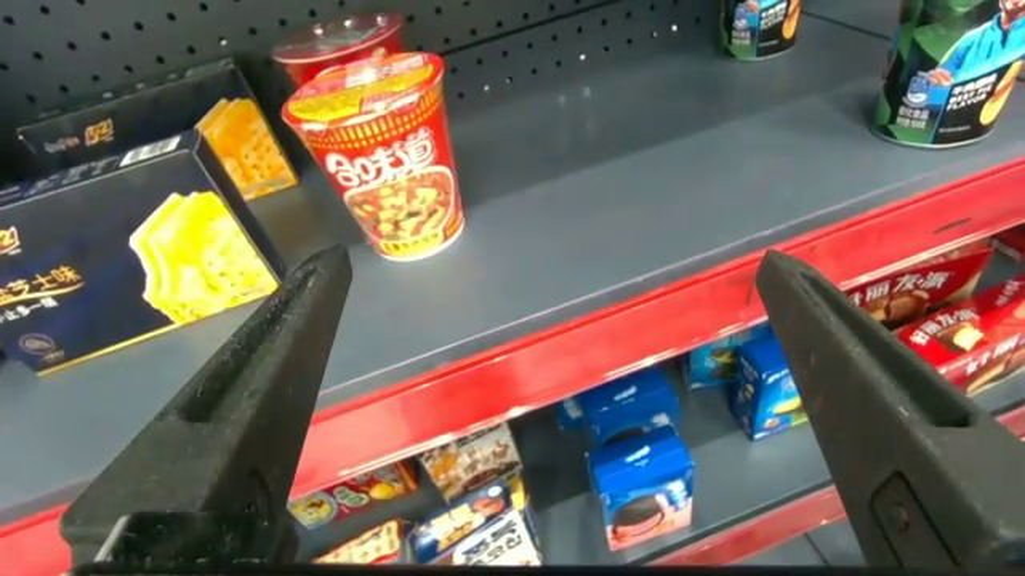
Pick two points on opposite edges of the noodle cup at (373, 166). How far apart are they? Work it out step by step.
Actual size ≈ 12.0 cm
Opposite edges: (359, 60), (385, 256)
Size in the image = √((385 − 359)² + (256 − 60)²) = 198 px
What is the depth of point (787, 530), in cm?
60.5
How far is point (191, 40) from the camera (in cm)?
40.1
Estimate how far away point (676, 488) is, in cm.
52.4
